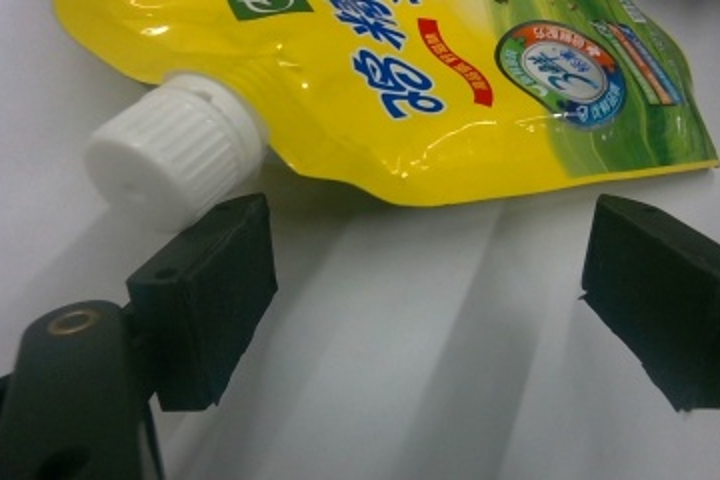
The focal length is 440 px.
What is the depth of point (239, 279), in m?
0.076
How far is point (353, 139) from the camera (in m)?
0.102
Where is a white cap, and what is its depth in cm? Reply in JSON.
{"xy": [177, 149], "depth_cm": 8.0}
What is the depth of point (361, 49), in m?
0.112
